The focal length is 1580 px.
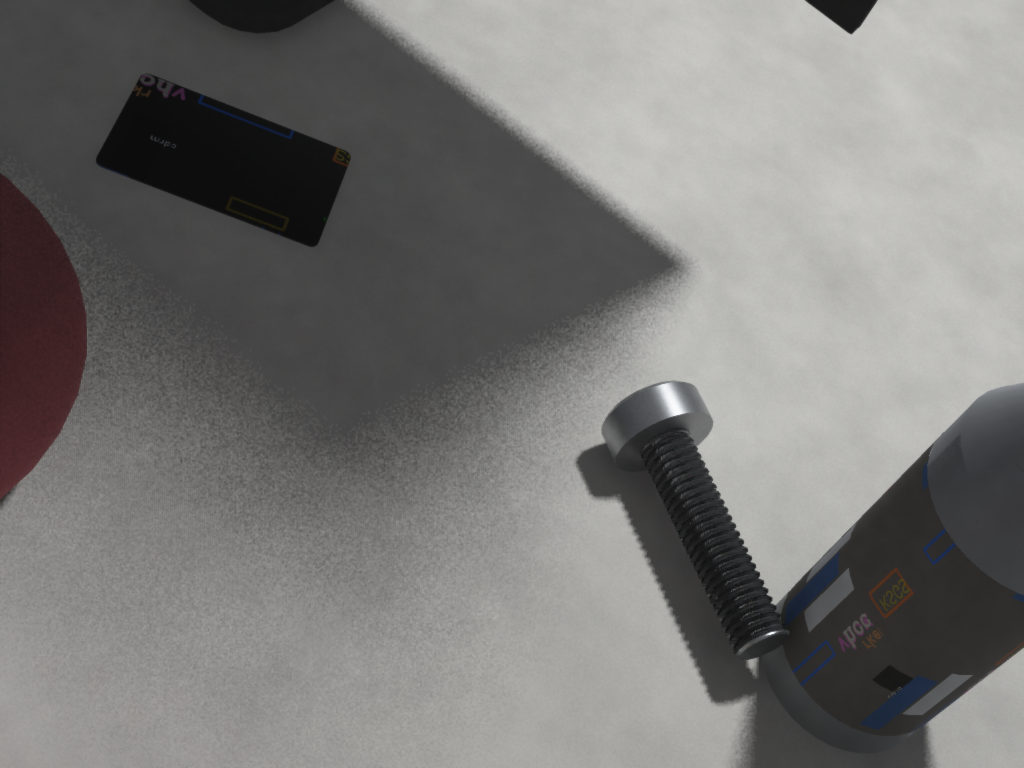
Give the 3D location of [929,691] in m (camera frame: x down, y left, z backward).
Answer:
(0.097, -0.132, -0.498)

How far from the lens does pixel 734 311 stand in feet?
2.103

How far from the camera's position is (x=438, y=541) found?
529mm

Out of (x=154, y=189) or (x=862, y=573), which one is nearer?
(x=862, y=573)

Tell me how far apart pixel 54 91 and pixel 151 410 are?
0.476 feet

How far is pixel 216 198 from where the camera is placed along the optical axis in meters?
0.583

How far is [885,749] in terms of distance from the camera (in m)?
0.539

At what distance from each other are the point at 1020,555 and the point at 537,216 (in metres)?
0.262

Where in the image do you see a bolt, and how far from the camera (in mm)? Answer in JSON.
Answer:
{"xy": [694, 506], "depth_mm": 541}

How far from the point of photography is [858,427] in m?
0.626

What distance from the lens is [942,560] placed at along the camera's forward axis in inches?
18.08

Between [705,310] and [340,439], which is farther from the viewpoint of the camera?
[705,310]

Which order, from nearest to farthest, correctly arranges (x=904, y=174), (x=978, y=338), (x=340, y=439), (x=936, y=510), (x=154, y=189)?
(x=936, y=510) < (x=340, y=439) < (x=154, y=189) < (x=978, y=338) < (x=904, y=174)

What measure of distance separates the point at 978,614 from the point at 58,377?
0.289m

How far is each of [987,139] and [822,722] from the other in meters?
0.361

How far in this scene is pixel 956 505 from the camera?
451 millimetres

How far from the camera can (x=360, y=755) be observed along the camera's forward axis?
47.5cm

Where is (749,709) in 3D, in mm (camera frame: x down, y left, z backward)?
(110, -80, -531)
